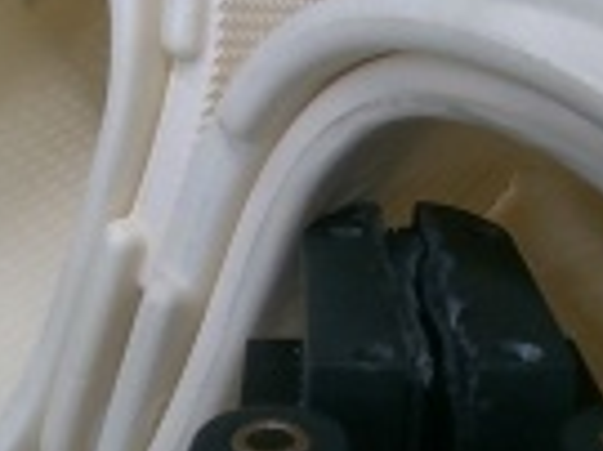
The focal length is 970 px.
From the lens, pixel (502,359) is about 7.8 cm away.
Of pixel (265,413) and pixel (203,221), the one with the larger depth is pixel (203,221).
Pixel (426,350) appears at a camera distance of 8.7 cm.
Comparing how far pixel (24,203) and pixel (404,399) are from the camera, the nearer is pixel (404,399).
